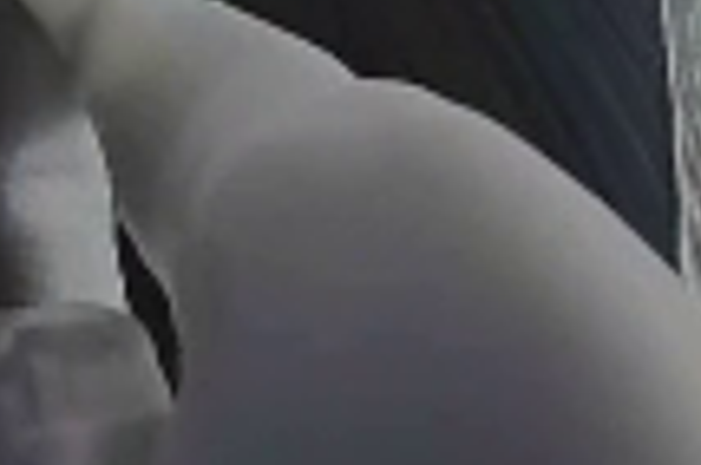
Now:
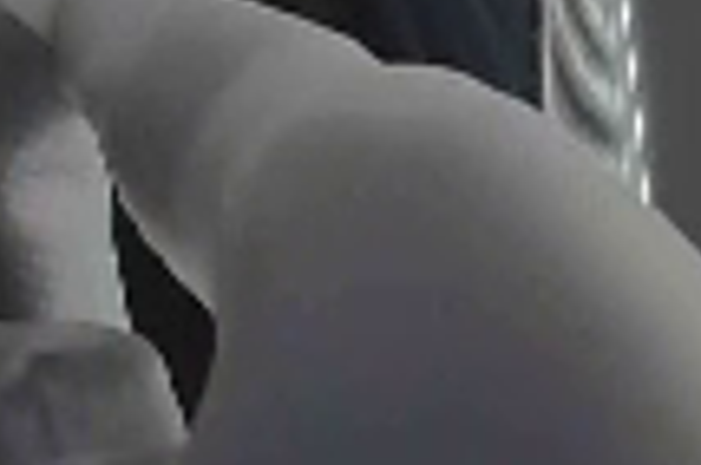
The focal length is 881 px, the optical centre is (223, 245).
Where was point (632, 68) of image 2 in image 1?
out of view
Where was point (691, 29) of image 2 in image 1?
out of view
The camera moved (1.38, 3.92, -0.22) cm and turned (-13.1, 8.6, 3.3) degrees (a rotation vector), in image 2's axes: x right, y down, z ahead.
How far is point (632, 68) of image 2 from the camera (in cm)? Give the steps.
Match in image 1: out of view, so can't triangulate
Depth ~ 197.3 cm
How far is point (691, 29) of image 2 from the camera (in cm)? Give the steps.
Match in image 1: out of view, so can't triangulate
Depth ~ 189.8 cm
